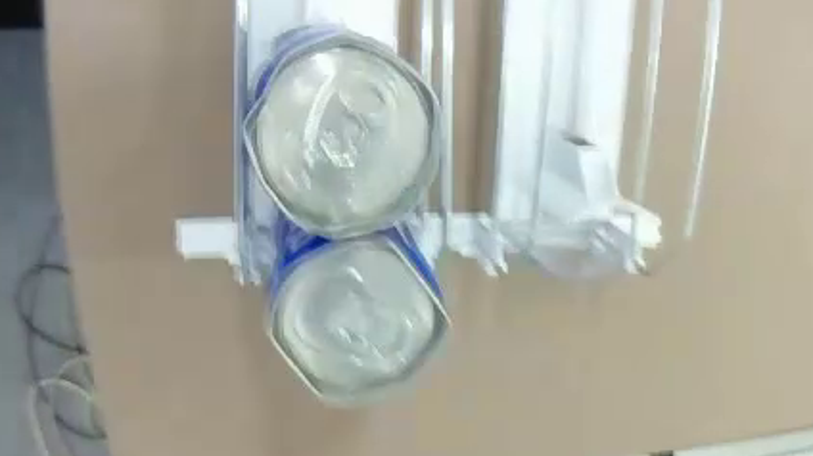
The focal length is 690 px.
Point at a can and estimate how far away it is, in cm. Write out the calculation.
Position in the image: (342, 129)
Edge pixels: (253, 91), (432, 180)
Size in the image = √((432 - 253)² + (180 - 91)²) = 200 px
Actual size ≈ 5.4 cm
Distance = focal length × actual size / size in the image = 690 × 5.4 / 200 = 18.6 cm
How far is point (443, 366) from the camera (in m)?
0.378
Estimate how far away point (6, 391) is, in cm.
126.2
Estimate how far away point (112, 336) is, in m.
0.332
